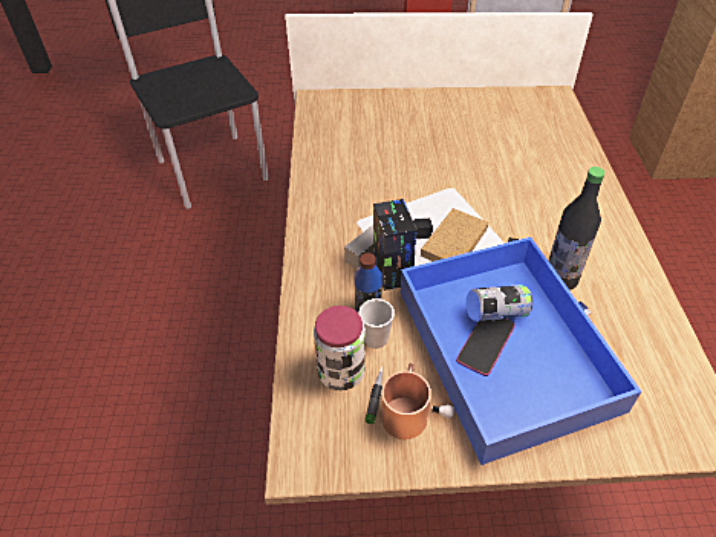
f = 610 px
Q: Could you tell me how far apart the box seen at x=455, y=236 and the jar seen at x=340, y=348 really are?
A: ~45.9 centimetres
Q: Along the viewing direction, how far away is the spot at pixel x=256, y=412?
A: ~211.8 centimetres
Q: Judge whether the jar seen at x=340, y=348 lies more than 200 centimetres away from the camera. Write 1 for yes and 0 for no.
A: 0
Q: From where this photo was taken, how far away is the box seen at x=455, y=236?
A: ~138.0 centimetres
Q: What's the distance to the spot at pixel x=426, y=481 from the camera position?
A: ~103.9 centimetres
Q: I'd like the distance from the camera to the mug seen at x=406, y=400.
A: ~113.6 centimetres
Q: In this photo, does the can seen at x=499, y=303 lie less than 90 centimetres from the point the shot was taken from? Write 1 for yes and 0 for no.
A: 0
